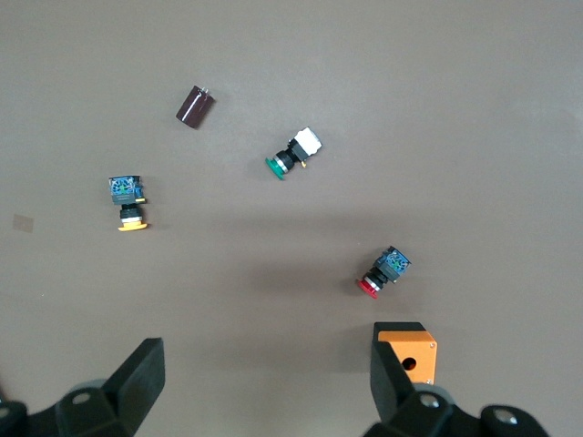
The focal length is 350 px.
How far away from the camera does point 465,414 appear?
0.107 m

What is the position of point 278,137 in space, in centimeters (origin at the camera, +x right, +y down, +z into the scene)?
(-2.3, -12.0, 51.1)

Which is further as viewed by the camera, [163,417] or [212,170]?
[163,417]

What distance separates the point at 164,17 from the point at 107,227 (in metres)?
0.312

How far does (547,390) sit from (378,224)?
41.4cm

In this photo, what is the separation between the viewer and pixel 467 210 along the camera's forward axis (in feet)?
1.748

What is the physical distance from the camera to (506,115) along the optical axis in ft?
1.665

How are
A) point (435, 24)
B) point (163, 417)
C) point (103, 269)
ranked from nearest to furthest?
point (435, 24) → point (103, 269) → point (163, 417)

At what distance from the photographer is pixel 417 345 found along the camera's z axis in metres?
0.506

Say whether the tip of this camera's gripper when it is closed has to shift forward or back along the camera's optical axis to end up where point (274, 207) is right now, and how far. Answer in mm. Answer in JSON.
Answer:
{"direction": "forward", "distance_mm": 366}

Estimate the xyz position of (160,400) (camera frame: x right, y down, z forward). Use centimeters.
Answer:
(-22.4, 30.3, 58.7)

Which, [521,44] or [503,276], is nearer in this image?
[521,44]

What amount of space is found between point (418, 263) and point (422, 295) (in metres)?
0.054

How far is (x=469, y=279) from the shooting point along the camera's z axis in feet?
1.814

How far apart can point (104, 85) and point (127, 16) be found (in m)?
0.098

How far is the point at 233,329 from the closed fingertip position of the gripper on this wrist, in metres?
0.427

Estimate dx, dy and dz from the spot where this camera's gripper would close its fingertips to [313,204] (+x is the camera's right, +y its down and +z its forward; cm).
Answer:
(4.1, -8.3, 36.5)

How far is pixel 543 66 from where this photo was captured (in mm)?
496

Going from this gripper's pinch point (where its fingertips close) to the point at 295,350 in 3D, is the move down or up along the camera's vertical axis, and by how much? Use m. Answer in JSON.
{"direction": "down", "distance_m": 0.152}

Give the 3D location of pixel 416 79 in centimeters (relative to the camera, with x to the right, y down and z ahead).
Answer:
(17.4, -19.9, 49.8)

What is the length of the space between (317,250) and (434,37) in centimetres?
34.6

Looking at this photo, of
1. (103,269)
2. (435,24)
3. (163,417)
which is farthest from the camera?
(163,417)

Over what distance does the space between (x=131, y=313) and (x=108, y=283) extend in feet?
0.196

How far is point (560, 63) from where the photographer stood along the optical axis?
1.626ft

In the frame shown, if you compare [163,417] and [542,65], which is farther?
[163,417]

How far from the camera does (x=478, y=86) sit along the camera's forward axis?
500 mm

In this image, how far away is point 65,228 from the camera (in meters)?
0.533
